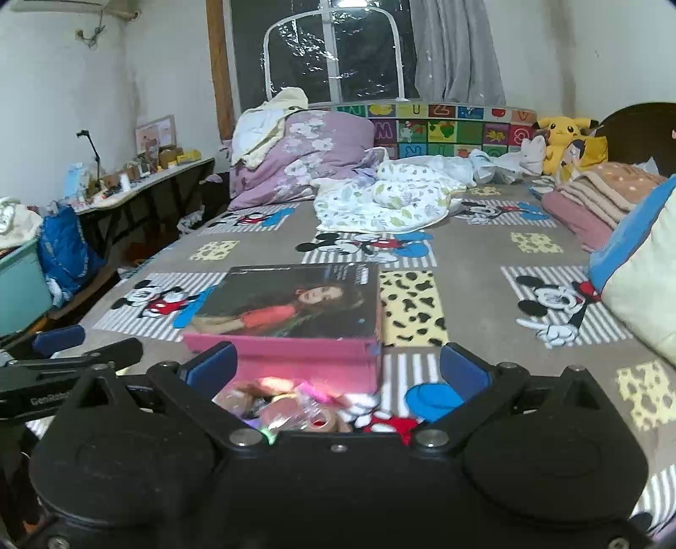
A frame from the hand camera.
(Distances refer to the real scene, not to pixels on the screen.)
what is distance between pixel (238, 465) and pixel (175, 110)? Approximately 2.38m
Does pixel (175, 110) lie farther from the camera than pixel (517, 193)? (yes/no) Yes
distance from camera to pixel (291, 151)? Approximately 1.32m
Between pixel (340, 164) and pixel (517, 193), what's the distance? Approximately 0.82m
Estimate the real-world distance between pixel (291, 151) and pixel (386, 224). Approximately 0.65m
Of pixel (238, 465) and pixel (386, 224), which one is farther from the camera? Pixel (386, 224)
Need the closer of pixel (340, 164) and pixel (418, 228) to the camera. Pixel (418, 228)
